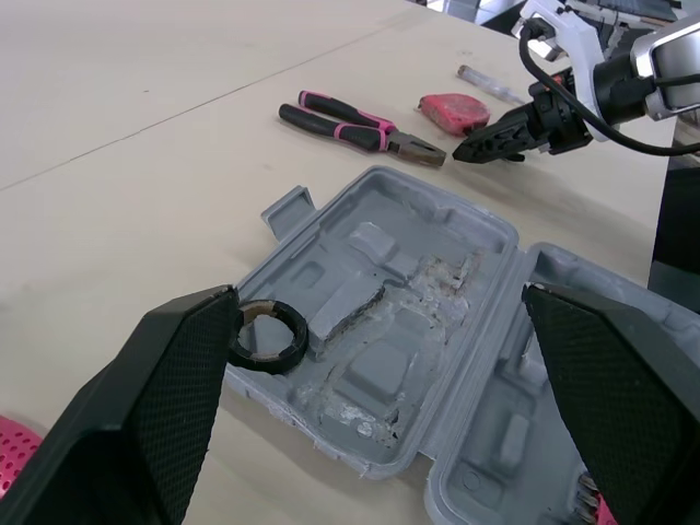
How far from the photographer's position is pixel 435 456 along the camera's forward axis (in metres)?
0.184

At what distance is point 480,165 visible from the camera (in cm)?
39.5

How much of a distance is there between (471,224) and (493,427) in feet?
0.490

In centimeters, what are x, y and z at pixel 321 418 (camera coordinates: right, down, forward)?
(-1.1, 7.1, 19.8)

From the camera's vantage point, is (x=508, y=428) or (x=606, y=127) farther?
(x=606, y=127)

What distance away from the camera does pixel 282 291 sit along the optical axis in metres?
0.245

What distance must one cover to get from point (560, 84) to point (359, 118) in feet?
0.566

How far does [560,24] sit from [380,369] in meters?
0.293

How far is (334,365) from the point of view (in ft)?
0.722

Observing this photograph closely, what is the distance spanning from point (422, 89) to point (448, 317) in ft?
1.103

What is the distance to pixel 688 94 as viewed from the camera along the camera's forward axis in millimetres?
284

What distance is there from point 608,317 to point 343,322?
0.563ft

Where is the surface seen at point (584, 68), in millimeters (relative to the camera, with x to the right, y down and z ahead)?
(178, -144, 314)

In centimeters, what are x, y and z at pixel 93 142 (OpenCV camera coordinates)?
(-19.6, -9.4, 33.7)

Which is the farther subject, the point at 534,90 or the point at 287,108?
the point at 287,108

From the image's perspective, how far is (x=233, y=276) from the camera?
0.264m

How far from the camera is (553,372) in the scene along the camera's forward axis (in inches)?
3.54

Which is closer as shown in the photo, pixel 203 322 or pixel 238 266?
pixel 203 322

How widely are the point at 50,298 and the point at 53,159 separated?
5.35 inches

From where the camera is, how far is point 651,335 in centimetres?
6.9

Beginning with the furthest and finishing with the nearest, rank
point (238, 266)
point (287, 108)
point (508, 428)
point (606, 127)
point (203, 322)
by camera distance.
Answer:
point (287, 108)
point (606, 127)
point (238, 266)
point (508, 428)
point (203, 322)

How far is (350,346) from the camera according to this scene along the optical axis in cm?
23.0

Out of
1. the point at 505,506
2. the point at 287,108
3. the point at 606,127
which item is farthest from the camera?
the point at 287,108
